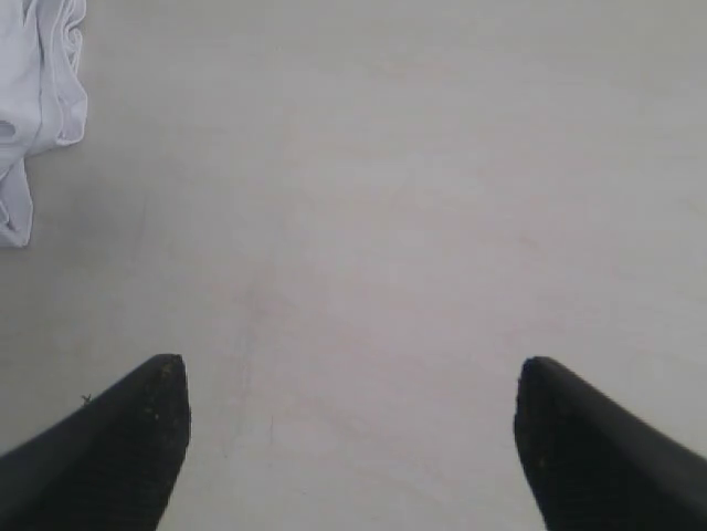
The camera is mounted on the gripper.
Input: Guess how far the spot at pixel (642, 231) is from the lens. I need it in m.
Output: around 0.240 m
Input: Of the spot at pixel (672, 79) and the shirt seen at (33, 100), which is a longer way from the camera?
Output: the shirt seen at (33, 100)
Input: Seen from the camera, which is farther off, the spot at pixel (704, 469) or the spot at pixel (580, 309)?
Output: the spot at pixel (580, 309)
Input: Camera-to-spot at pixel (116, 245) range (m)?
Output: around 0.355 m
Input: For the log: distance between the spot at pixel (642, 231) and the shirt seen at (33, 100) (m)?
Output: around 0.372 m
